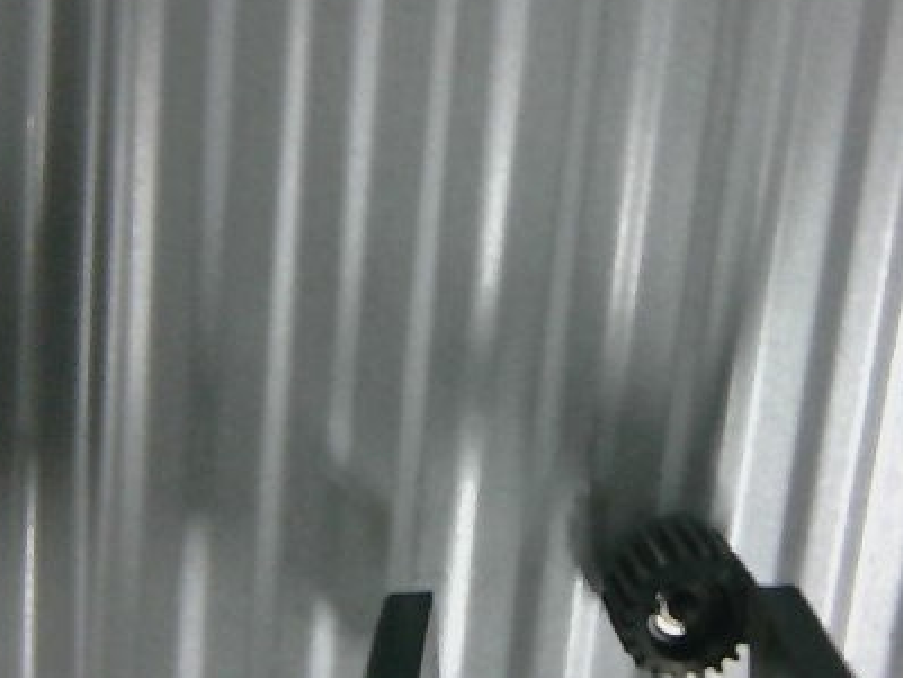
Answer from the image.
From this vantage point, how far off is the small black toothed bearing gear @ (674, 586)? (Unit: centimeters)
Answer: Somewhere near 15.2 cm.
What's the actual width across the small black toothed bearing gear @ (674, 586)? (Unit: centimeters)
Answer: Something like 2.1 cm.
